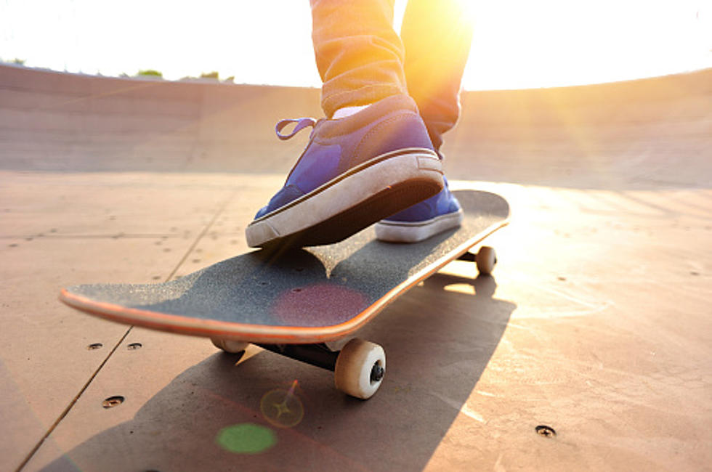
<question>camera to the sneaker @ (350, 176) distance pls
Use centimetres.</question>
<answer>About 54.4 cm.</answer>
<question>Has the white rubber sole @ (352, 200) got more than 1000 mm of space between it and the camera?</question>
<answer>no</answer>
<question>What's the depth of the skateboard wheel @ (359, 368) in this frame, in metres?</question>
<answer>The camera is 0.511 m from the skateboard wheel @ (359, 368).</answer>
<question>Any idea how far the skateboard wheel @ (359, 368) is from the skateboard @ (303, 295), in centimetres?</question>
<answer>That's roughly 10.2 cm.</answer>
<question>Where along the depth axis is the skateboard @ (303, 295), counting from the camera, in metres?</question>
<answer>Maybe 0.541 m.</answer>
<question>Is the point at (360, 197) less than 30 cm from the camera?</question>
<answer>no</answer>
